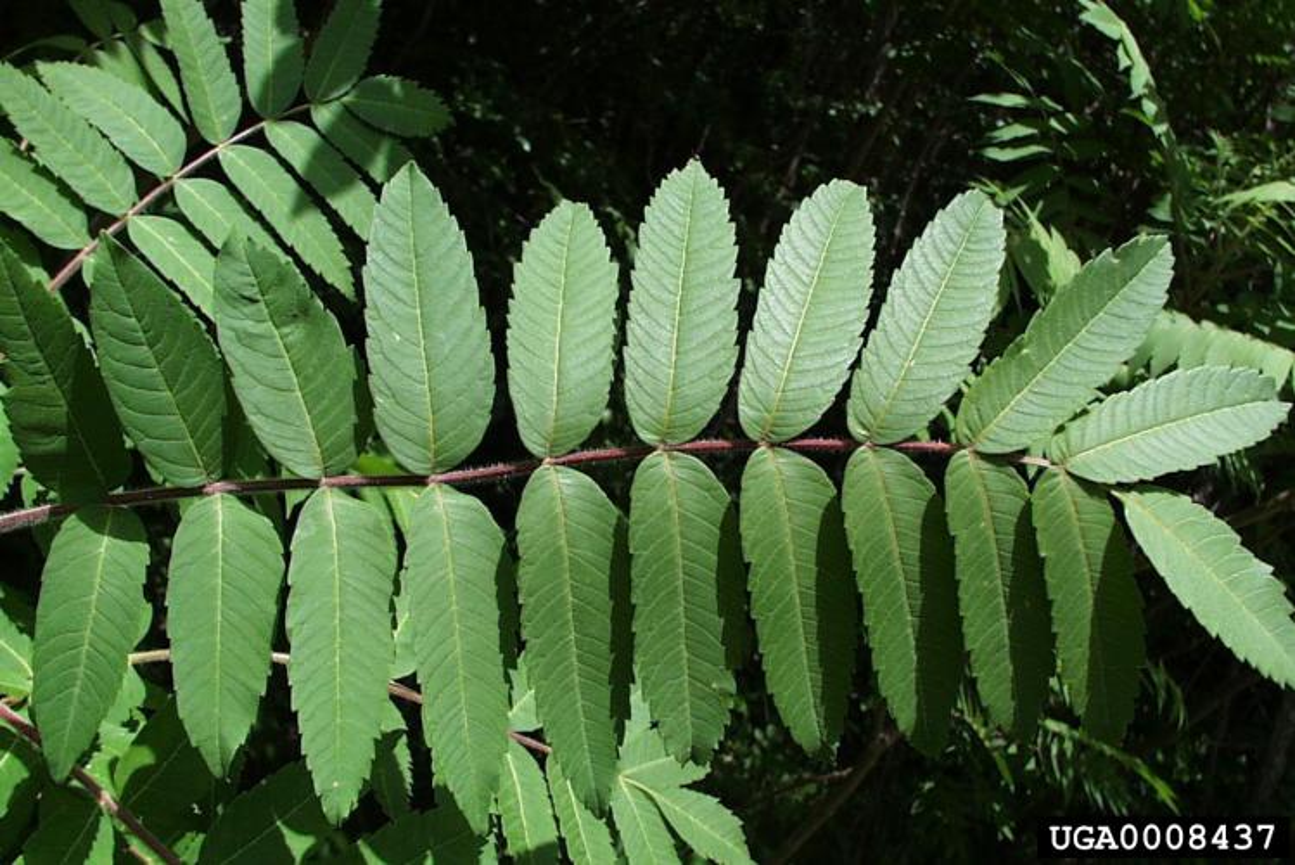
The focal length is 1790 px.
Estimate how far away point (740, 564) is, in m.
0.56
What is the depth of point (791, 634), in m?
0.55
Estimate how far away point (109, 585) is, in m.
0.52
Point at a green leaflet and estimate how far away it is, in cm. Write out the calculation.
Pixel: (569, 621)
Edge pixels: (552, 466), (586, 805)
Size in pixels = √((586 - 552)² + (805 - 466)²) = 341 px
True size ≈ 10.3 cm
Distance from the camera = focal length · true size / size in pixels = 1790 · 10.3 / 341 = 54.1 cm
